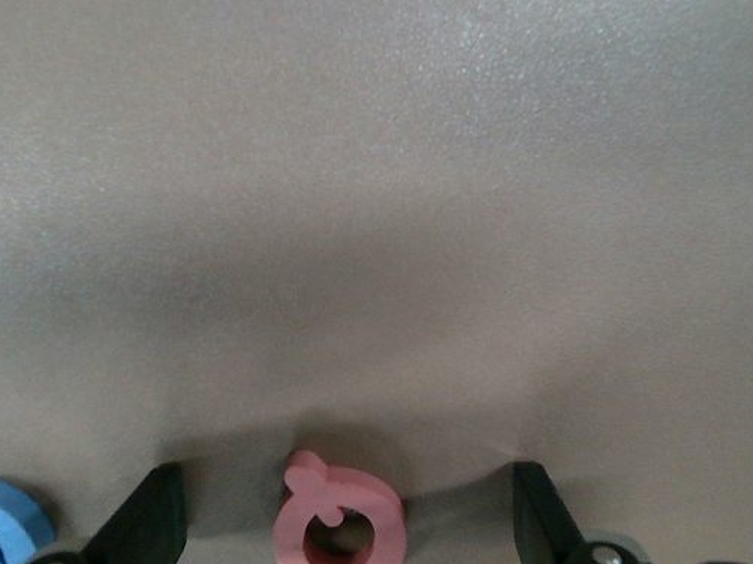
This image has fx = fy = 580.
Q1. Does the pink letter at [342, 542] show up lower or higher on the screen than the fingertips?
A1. lower

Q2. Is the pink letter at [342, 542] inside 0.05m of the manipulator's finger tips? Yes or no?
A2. yes

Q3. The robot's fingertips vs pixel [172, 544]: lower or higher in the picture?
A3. higher

